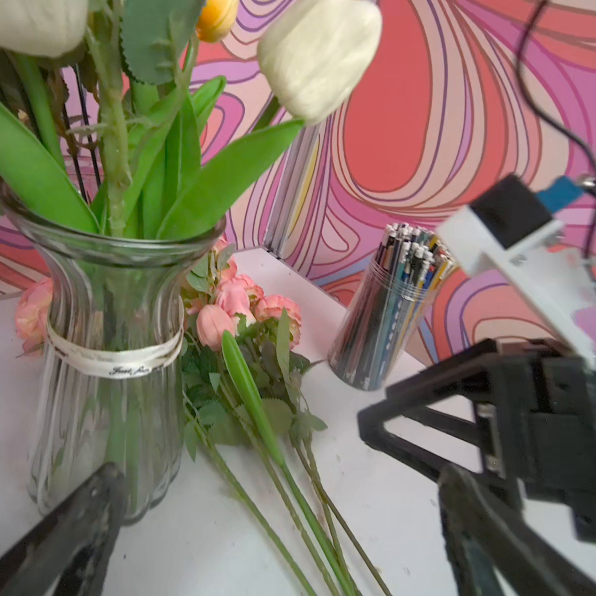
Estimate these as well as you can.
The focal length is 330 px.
**Question:** Give the depth of the vase at pixel (x=110, y=414) relative to the camera.
1: 19.7 centimetres
2: 28.2 centimetres
3: 13.8 centimetres
4: 40.2 centimetres
**Answer:** 1

**Question:** If the end effector wanted to touch the leafy green stem at pixel (x=31, y=77), how should it shift along each of its own axes?
1: left: 8.3 centimetres, up: 9.8 centimetres and forward: 6.9 centimetres
2: left: 8.3 centimetres, down: 9.8 centimetres and forward: 6.9 centimetres
3: right: 8.3 centimetres, down: 9.8 centimetres and forward: 6.9 centimetres
4: right: 8.3 centimetres, up: 9.8 centimetres and forward: 6.9 centimetres
**Answer:** 1

**Question:** Check the distance from my fingertips to the pink tulip at pixel (x=212, y=324).
1: 48.5 centimetres
2: 24.3 centimetres
3: 17.2 centimetres
4: 34.3 centimetres
**Answer:** 2

**Question:** How far do I need to slide sideways to line up with the vase at pixel (x=110, y=414)?
1: left: 9.8 centimetres
2: right: 9.8 centimetres
**Answer:** 1

